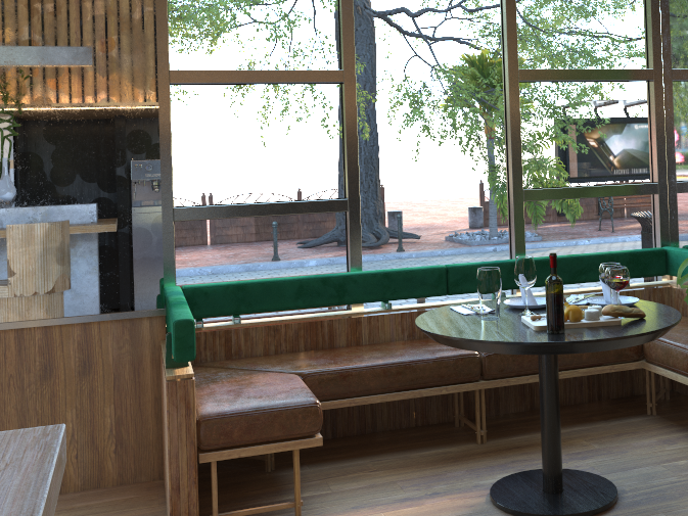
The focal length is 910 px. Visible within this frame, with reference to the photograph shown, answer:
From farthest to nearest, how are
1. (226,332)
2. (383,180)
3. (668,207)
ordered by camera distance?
(668,207)
(383,180)
(226,332)

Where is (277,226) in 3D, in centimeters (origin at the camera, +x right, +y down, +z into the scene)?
(-35, -17, 493)

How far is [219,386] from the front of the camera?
4142mm

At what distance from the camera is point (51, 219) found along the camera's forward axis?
4261 millimetres

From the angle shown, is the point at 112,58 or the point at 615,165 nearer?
the point at 112,58

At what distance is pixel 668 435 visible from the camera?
4509mm

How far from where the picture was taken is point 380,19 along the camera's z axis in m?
4.94

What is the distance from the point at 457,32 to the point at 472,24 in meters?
0.11

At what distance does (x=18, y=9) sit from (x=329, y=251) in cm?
194

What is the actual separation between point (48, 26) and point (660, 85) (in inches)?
135

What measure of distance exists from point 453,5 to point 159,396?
8.47 ft

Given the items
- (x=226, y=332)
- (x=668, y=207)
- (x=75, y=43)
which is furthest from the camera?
(x=668, y=207)

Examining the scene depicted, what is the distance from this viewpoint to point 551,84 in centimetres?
520

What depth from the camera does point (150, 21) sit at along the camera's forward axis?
427cm

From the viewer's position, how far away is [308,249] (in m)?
4.97

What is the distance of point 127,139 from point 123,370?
3.45ft

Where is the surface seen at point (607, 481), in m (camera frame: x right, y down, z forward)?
(1.12, 0.95, 3.90)

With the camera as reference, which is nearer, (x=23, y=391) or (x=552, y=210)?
(x=23, y=391)

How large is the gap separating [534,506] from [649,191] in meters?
2.39

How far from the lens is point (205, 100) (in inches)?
188

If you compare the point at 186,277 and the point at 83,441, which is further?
the point at 186,277

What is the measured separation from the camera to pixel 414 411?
4.98m

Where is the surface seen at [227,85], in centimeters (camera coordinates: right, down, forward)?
(-61, -91, 480)
